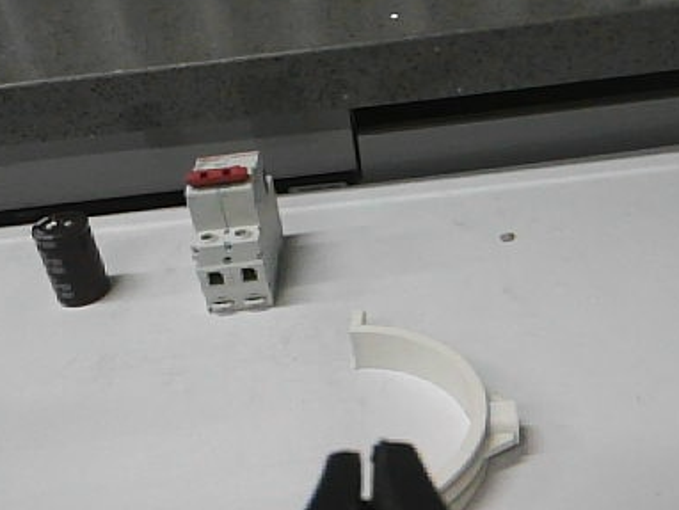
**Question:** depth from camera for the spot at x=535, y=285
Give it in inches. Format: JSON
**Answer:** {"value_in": 18}

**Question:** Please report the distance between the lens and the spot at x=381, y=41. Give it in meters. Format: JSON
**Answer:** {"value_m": 0.52}

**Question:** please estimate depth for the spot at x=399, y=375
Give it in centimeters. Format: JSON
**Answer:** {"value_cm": 40}

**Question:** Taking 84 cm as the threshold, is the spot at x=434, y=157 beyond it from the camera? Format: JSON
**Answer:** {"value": false}

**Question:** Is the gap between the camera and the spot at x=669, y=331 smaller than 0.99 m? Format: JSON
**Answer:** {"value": true}

